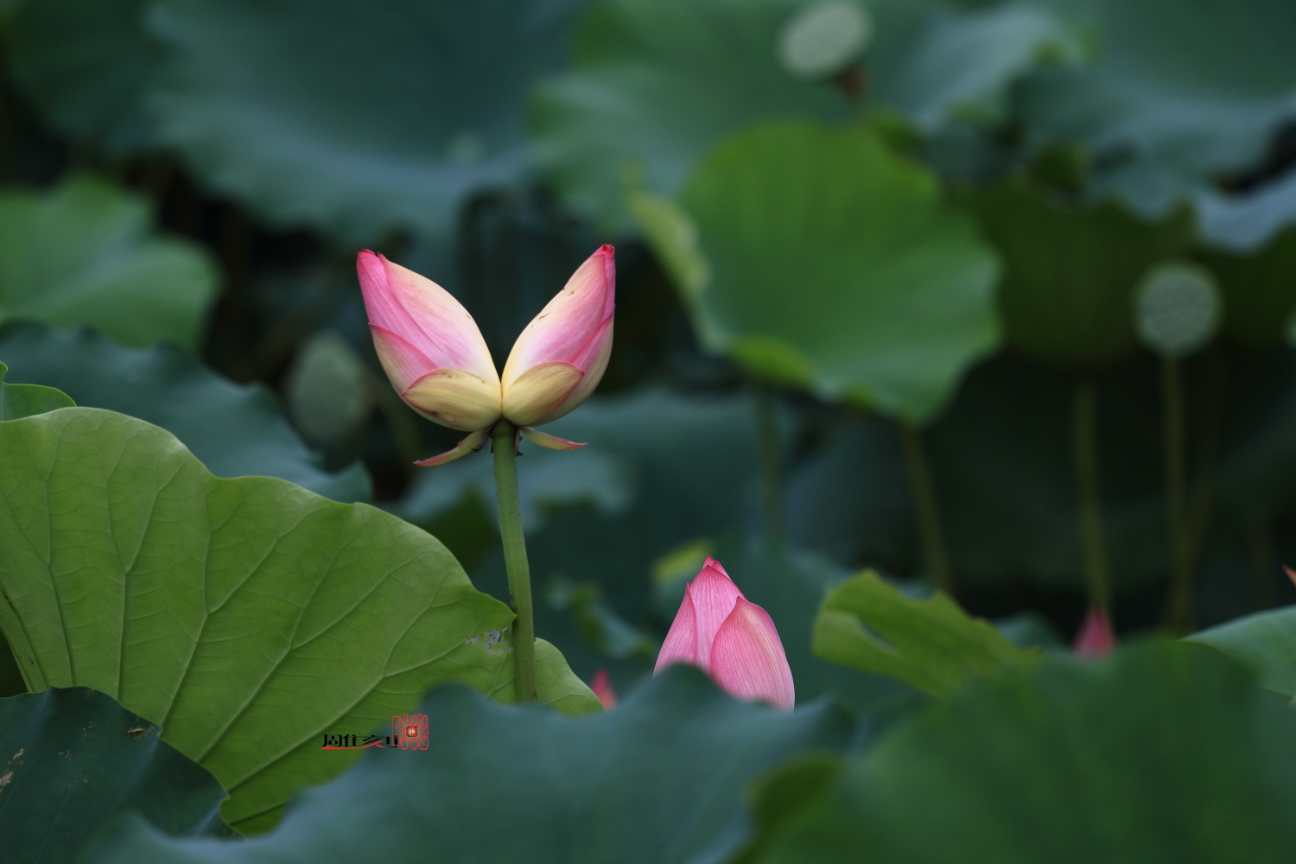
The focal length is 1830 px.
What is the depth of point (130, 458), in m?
1.011
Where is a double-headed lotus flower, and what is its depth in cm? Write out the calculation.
Location: (466, 360)
Edge pixels: (375, 342), (606, 360)
Size in the image = √((606 - 375)² + (360 - 342)²) = 232 px
Physical size ≈ 12.4 cm
Distance = focal length · physical size / size in the image = 1830 · 12.4 / 232 = 97.8 cm
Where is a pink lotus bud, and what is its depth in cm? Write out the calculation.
Location: (562, 346)
Edge pixels: (520, 425), (612, 249)
Size in the image = √((612 - 520)² + (425 - 249)²) = 199 px
Physical size ≈ 10.7 cm
Distance = focal length · physical size / size in the image = 1830 · 10.7 / 199 = 98.4 cm
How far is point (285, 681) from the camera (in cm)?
104.8
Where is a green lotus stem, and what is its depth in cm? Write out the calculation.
Location: (515, 557)
Edge pixels: (502, 420), (530, 700)
Size in the image = √((530 - 502)² + (700 - 420)²) = 281 px
Physical size ≈ 14.8 cm
Distance = focal length · physical size / size in the image = 1830 · 14.8 / 281 = 96.4 cm
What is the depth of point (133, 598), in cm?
103.9
